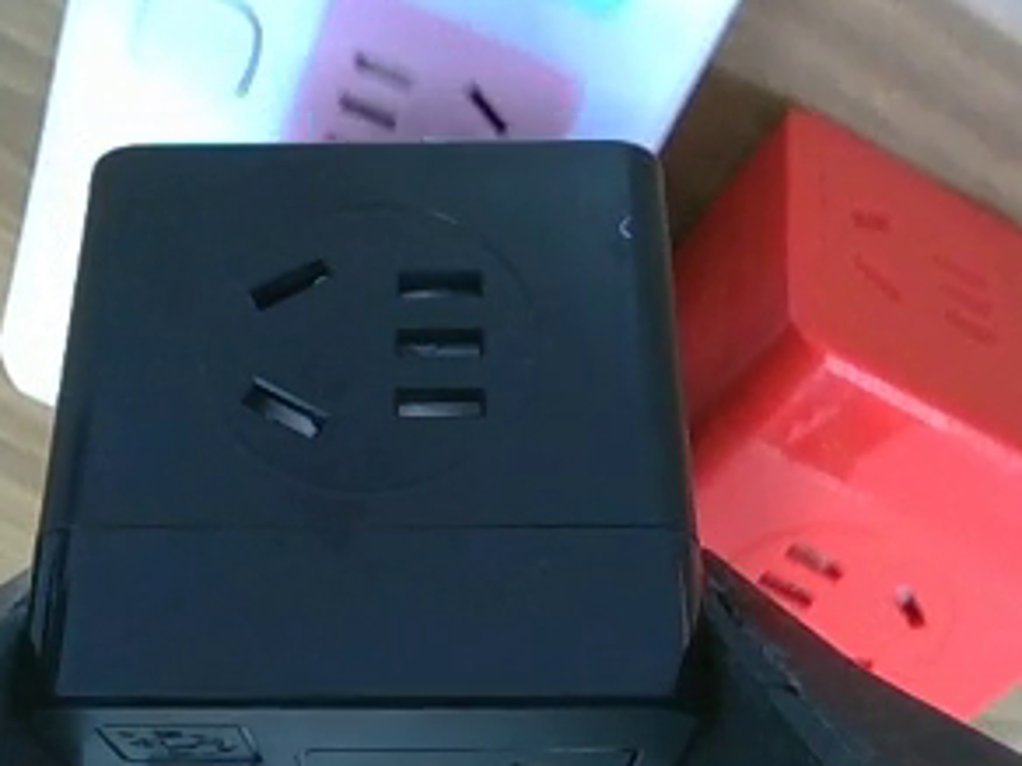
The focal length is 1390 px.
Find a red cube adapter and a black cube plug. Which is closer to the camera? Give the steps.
Red cube adapter: at (929, 445), depth: about 15.9 cm
Black cube plug: at (369, 575), depth: about 12.1 cm
Compare the depths: 12.1 < 15.9
Closer to the camera: black cube plug
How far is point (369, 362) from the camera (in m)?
0.129
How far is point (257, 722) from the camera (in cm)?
11.9
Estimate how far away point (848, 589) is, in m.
0.177
